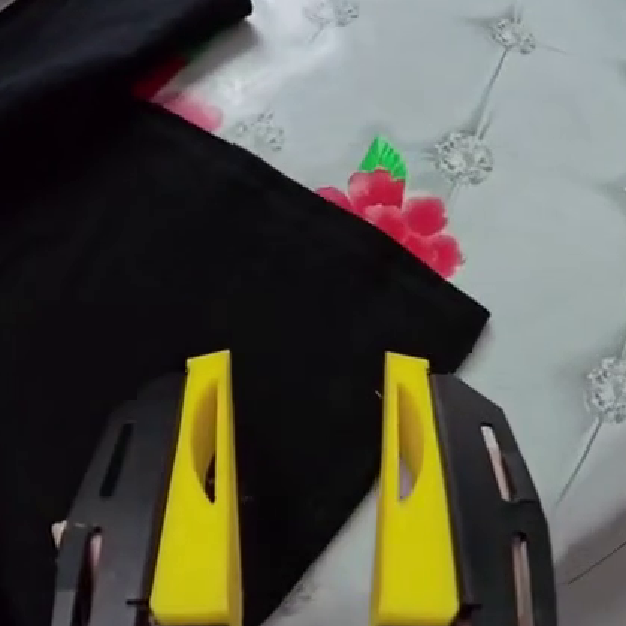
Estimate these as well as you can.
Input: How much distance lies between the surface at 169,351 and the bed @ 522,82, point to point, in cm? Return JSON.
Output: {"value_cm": 25.5}
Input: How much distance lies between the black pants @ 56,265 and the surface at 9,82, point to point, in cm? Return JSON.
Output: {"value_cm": 13.0}
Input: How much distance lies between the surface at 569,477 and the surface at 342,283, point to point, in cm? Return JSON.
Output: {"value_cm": 14.6}
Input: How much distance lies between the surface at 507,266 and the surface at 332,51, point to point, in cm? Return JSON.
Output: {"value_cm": 16.1}
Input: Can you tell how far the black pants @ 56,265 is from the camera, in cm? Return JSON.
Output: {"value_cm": 20.7}
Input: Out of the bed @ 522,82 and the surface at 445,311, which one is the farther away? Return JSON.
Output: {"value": "bed @ 522,82"}
